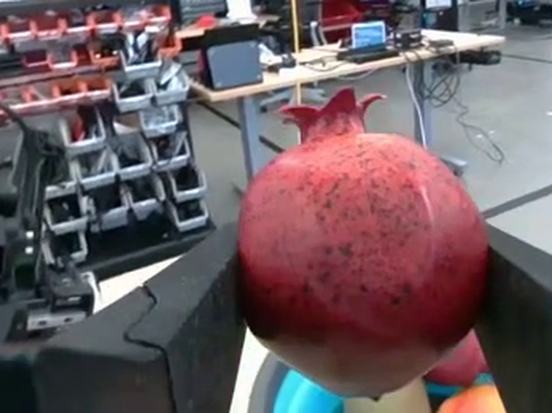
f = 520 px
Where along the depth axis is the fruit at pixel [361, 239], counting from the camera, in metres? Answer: 0.084 m
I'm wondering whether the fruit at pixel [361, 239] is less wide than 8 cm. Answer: Yes
